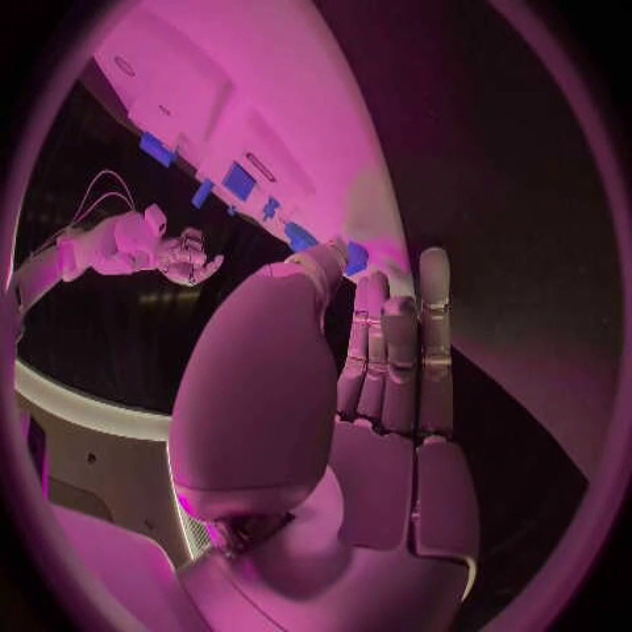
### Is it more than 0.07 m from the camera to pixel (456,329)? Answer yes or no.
yes

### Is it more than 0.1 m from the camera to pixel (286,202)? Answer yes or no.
yes

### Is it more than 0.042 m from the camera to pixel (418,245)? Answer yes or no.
yes

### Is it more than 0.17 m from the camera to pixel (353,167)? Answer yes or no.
no

